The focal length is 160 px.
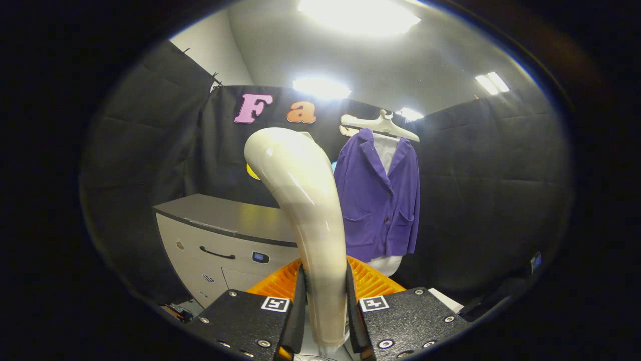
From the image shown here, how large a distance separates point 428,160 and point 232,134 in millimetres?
1073

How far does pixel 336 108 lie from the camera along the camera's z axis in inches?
32.88

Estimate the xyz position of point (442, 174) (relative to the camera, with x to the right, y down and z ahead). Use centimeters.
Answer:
(58.1, -7.0, 65.5)

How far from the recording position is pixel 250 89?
72.7 cm

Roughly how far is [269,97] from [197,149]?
0.513 m

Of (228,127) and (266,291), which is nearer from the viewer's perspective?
(266,291)

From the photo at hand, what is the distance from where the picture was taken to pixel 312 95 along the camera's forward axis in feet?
2.650

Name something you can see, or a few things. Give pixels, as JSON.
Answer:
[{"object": "white hanger", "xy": [383, 125]}]

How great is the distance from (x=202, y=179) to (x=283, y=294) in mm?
860

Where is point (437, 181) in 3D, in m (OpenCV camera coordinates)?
(0.565, -0.031, 0.685)

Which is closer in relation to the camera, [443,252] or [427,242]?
[443,252]

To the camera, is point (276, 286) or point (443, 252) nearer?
point (276, 286)

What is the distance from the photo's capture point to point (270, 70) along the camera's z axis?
1730mm

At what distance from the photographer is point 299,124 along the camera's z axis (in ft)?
2.622

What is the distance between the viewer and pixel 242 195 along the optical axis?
2.410ft

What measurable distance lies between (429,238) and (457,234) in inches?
6.45

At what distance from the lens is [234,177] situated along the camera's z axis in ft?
2.368

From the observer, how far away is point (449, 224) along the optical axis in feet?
1.768
